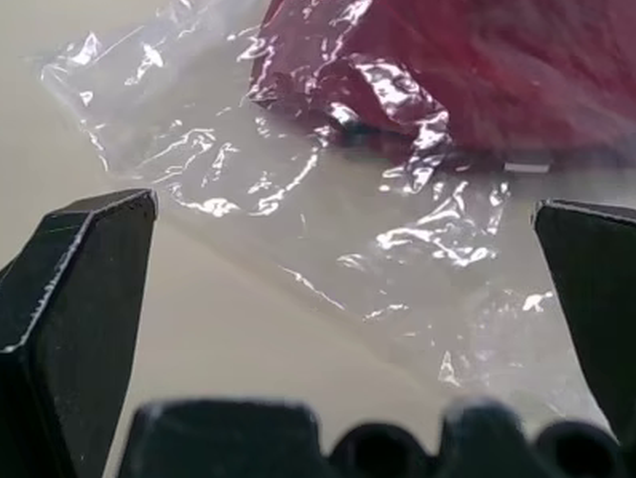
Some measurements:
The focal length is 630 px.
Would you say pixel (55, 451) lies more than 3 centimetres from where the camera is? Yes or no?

yes

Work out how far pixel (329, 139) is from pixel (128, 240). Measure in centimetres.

14.1

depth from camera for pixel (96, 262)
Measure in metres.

0.073

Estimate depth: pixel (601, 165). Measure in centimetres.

21.5

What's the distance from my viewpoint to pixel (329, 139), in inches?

8.7

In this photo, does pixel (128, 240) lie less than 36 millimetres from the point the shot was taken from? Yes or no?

no

